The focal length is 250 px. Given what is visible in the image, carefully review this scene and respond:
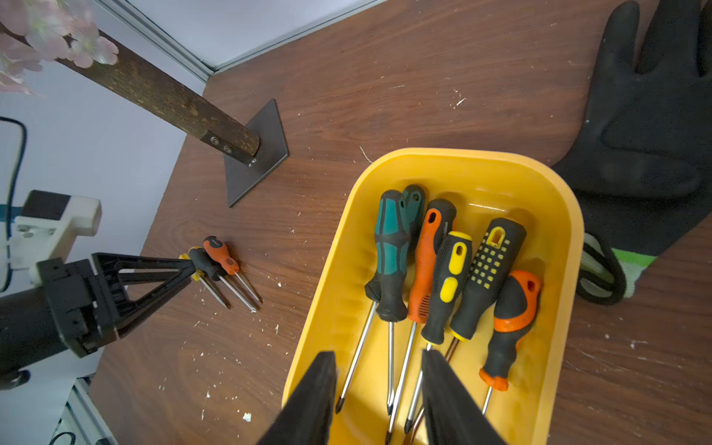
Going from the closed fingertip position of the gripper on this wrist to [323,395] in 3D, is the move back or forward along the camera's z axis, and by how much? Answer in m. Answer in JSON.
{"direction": "back", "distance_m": 0.022}

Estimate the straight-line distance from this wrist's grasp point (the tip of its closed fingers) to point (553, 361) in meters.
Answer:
0.100

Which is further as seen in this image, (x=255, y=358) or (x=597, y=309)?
(x=255, y=358)

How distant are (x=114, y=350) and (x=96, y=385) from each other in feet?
0.225

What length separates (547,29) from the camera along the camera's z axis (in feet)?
0.822

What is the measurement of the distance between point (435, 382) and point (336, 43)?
0.492m

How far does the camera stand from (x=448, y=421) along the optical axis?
0.064 m

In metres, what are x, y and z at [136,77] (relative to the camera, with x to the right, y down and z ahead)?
(-0.269, -0.159, 0.289)

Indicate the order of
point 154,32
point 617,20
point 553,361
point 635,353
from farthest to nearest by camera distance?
point 154,32
point 617,20
point 635,353
point 553,361

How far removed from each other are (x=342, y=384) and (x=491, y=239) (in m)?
0.184

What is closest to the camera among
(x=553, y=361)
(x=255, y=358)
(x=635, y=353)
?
(x=553, y=361)

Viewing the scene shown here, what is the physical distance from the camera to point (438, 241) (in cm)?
21.2

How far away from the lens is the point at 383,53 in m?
0.362

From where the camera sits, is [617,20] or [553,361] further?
[617,20]

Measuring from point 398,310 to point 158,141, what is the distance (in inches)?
27.87

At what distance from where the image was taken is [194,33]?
1.893ft

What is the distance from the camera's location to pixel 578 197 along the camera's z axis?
0.187 meters

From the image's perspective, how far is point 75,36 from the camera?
218 millimetres

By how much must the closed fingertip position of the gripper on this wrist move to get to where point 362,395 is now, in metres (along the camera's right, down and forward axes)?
(-0.010, 0.099, 0.137)

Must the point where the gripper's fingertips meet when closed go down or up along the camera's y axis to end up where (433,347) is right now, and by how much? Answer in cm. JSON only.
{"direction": "down", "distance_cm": 4.8}

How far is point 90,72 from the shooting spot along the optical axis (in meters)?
0.264

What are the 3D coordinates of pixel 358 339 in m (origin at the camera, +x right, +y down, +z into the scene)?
(-0.009, 0.107, 0.247)

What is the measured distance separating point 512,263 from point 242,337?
33.6 centimetres

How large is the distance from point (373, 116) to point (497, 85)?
147 mm

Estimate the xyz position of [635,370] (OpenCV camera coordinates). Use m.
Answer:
(0.171, 0.088, 0.158)

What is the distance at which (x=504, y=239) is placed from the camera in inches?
7.34
